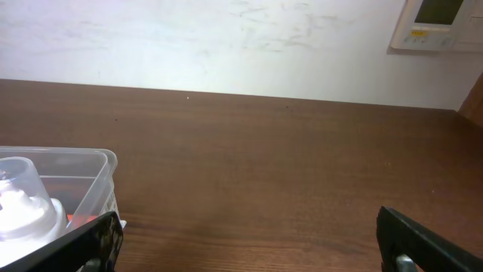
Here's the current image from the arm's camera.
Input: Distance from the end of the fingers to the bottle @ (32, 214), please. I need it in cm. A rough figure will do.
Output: ~14 centimeters
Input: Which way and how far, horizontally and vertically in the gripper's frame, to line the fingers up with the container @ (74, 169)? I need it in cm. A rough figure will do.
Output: left by 17 centimeters, down by 6 centimeters
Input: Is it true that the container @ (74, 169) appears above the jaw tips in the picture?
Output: yes
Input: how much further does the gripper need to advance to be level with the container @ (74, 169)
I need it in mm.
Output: ~137 millimeters
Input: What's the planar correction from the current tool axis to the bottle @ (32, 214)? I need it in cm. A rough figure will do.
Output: left by 13 centimeters, down by 4 centimeters
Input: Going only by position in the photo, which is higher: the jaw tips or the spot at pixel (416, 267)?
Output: the jaw tips
